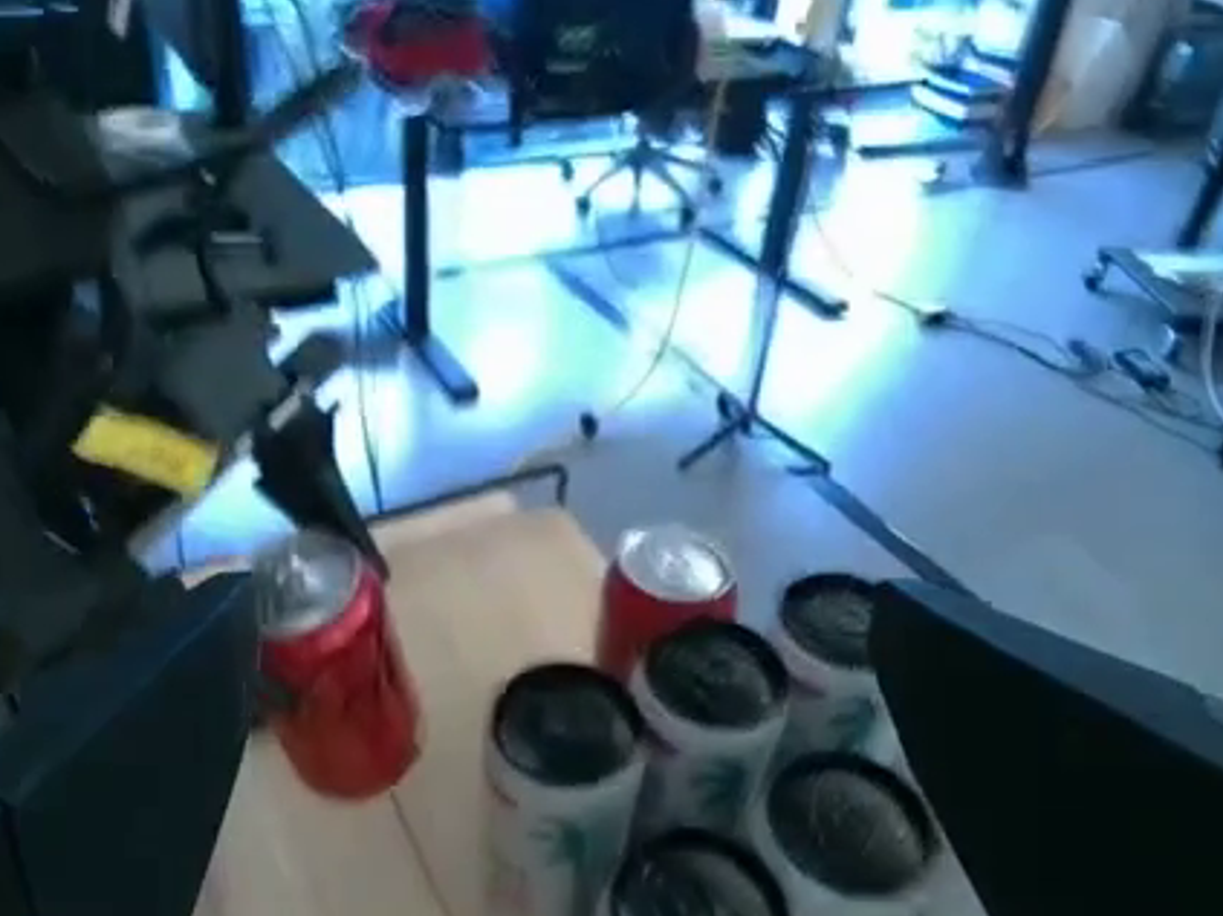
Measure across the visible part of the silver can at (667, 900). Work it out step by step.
True size ≈ 5.5 cm
Edge pixels: (602, 900), (784, 900)
Size in the image = 784 − 602 = 182 px
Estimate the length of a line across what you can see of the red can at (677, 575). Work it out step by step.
True size ≈ 6.8 cm
Edge pixels: (600, 619), (724, 550)
Size in the image = √((724 − 600)² + (619 − 550)²) = 142 px
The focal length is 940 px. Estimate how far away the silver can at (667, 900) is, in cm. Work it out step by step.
Depth = focal length × true size / size in the image = 940 × 5.5 / 182 = 28.4 cm
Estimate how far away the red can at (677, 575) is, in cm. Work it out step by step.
Depth = focal length × true size / size in the image = 940 × 6.8 / 142 = 45.0 cm
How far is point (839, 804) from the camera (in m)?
0.304
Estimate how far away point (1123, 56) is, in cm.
464.1
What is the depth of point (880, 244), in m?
3.685
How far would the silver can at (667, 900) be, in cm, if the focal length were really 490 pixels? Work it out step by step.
Depth = focal length × true size / size in the image = 490 × 5.5 / 182 = 14.8 cm
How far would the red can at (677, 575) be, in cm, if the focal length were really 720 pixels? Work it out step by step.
Depth = focal length × true size / size in the image = 720 × 6.8 / 142 = 34.5 cm
